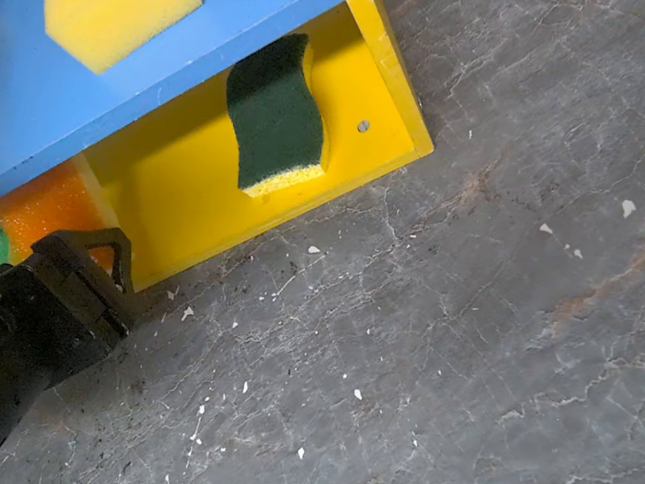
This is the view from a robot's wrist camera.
From where the picture was taken, pixel (144, 294) is about 423 mm away.
Pixel (438, 67) sits 375 mm from the camera.
Pixel (384, 323) is at a depth of 319 mm.
The distance between the lens and pixel (480, 126) is 340 mm.
